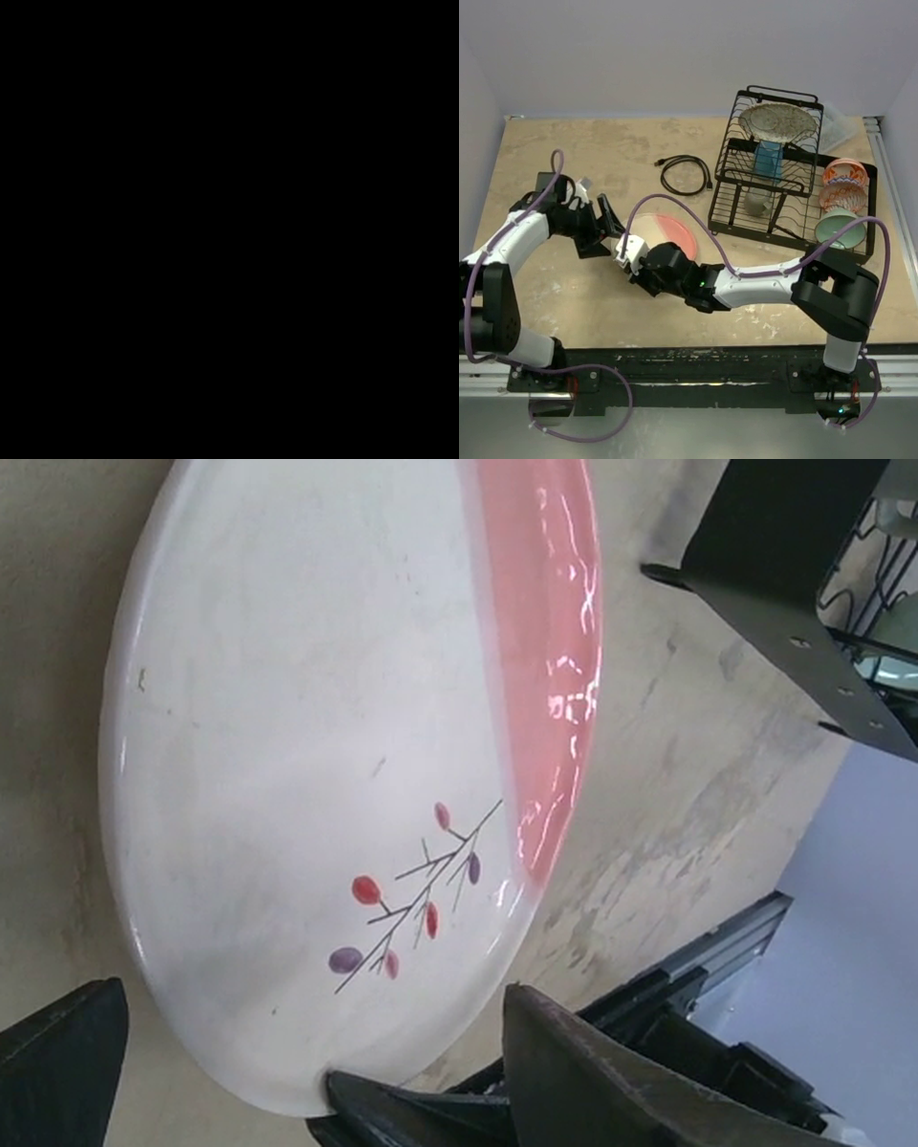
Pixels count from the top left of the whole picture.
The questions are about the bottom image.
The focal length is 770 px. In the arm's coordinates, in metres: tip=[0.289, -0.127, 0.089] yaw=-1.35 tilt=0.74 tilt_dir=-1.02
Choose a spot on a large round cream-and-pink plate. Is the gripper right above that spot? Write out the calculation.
Large round cream-and-pink plate: pixel (333, 740)
Where the gripper would land: (199, 897)
Error right in the picture ~ 0.051 m
Error up in the picture ~ 0.017 m
Picture right, in the arm's axes = (cos(yaw), sin(yaw)) = (cos(-1.35), sin(-1.35)) = (0.219, -0.976)
Picture up, in the arm's axes = (-sin(yaw), cos(yaw)) = (0.976, 0.219)
Move = error right * picture right + error up * picture up = 0.051 * (0.219, -0.976) + 0.017 * (0.976, 0.219) = (0.028, -0.046) m
Goal = tip + move = (0.289, -0.127) + (0.028, -0.046) = (0.317, -0.173) m
Distance to move = sqrt(0.028**2 + (-0.046)**2) = 0.054 m
Lined up (within 0.02 m)? 0.054 >= 0.02, so no
